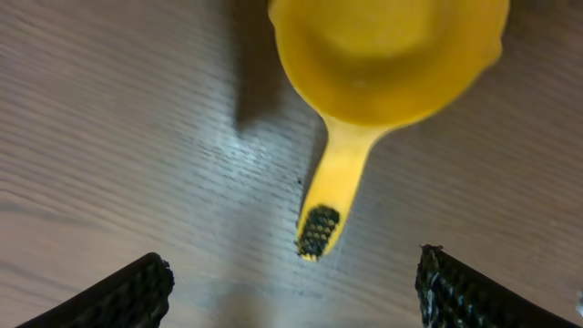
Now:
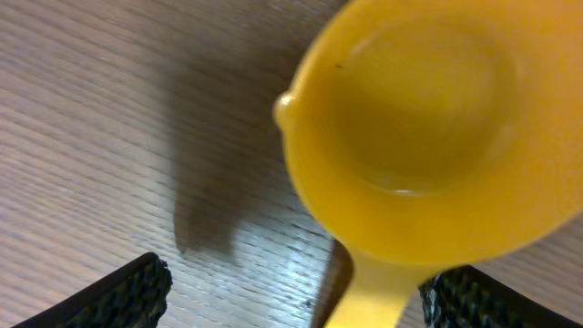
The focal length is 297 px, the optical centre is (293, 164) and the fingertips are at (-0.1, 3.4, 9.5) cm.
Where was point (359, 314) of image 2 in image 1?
[332, 173]
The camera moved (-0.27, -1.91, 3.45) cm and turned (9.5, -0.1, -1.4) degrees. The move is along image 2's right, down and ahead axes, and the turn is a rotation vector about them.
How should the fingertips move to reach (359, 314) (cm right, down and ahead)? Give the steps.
Same point in image 1: (332, 173)
Lens distortion: small
Corrected for the turn = (332, 173) rotated by (-9.5, 0.1, 1.4) degrees = (332, 224)
Parallax in y = 224 − 314 = -90 px
Pixels from centre = 224 − 164 = 60 px
Depth = (focal length × move down − pixels from centre × move ahead) ÷ parallax = (297 × (-1.91) − 60 × 3.45) ÷ (-90) = (-567.27 − 207) ÷ (-90) = -774.27 ÷ (-90) = 8.6 cm
Right of the camera = (x − centre x) × depth ÷ focal length = (359 − 293) × 8.6 ÷ 297 = 1.9 cm
Down from the camera = (y − centre y) × depth ÷ focal length = (314 − 164) × 8.6 ÷ 297 = 4.3 cm
From the fingertips = (right, down, depth) − fingertips = (1.9, 4.3, 8.6) − (-0.1, 3.4, 9.5) = (2.0, 0.9, -0.9) cm
Would the fingertips close on that exact spot? maybe
